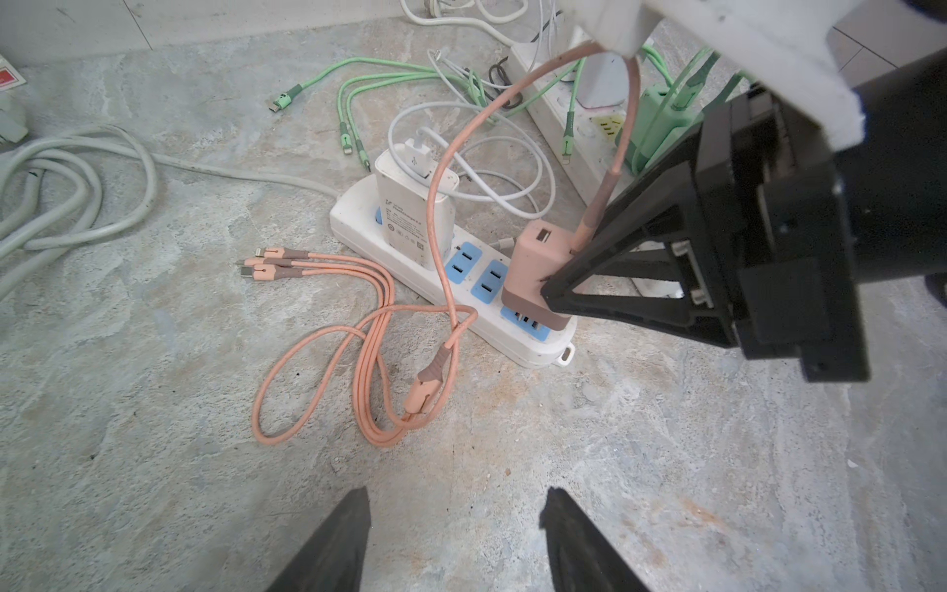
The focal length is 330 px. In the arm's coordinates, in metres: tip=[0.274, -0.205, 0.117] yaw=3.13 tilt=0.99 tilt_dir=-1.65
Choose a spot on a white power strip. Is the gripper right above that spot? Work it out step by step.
White power strip: pixel (508, 331)
Going straight down, the gripper lands at: (434, 512)
Error right in the image ≈ 0.044 m
Error up in the image ≈ 0.095 m
Image right, in the arm's axes = (cos(yaw), sin(yaw)) = (cos(3.13), sin(3.13)) = (-1.000, 0.012)
Image up, in the arm's axes = (-sin(yaw), cos(yaw)) = (-0.012, -1.000)
Move = error right × image right + error up × image up = 0.044 × (-1.000, 0.012) + 0.095 × (-0.012, -1.000) = (-0.045, -0.094) m
Goal = tip + move = (0.274, -0.205) + (-0.045, -0.094) = (0.229, -0.299) m
Length of the move = √((-0.045)² + (-0.094)²) = 0.104 m
Lined up (within 0.02 m)? 0.104 ≥ 0.02, so no
